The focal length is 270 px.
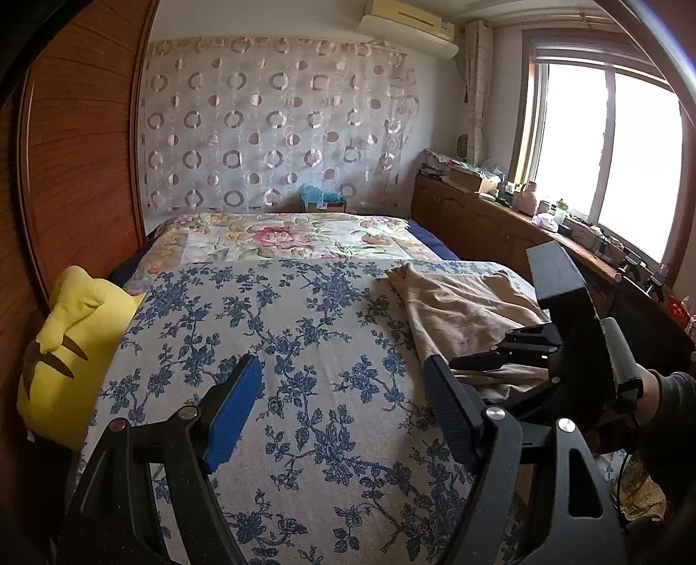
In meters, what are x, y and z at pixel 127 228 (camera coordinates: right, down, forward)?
(-0.890, -0.265, 0.838)

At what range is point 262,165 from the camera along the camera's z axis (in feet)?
5.885

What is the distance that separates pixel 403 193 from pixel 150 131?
216.1cm

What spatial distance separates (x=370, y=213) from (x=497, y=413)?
2.272m

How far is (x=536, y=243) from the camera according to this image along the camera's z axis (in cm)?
120.4

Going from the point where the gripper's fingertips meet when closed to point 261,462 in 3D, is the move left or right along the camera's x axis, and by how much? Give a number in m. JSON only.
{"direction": "left", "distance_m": 0.055}

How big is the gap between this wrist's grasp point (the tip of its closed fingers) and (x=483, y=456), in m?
0.084

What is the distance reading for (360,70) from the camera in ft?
5.078

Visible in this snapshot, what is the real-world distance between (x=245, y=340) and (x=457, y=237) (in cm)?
186.6

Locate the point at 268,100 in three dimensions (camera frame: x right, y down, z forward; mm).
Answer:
(-528, -1380, 1527)

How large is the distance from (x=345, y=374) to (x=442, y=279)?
23.7 cm

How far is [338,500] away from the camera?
0.136 meters

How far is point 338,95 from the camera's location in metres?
1.635

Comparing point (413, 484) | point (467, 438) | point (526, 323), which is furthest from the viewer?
point (526, 323)

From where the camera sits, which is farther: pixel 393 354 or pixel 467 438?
pixel 393 354

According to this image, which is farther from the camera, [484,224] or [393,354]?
[484,224]

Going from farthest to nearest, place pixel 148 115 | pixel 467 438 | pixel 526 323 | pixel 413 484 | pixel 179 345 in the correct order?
pixel 148 115, pixel 526 323, pixel 179 345, pixel 413 484, pixel 467 438

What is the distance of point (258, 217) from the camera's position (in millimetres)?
1321

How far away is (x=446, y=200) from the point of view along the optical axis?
1.879m

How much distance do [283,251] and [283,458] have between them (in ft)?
2.977

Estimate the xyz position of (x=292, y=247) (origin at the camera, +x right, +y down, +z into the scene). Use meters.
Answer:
(-0.197, -0.181, 1.052)

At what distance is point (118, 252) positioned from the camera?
0.778m

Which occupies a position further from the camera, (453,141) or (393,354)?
(453,141)

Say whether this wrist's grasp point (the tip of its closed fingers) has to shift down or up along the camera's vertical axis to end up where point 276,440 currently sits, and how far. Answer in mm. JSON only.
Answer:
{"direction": "down", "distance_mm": 72}

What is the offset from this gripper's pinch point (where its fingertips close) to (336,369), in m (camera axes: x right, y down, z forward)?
(-0.004, 0.035, 0.107)

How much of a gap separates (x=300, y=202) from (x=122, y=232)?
1.426 m

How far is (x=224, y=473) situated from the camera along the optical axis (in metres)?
0.138
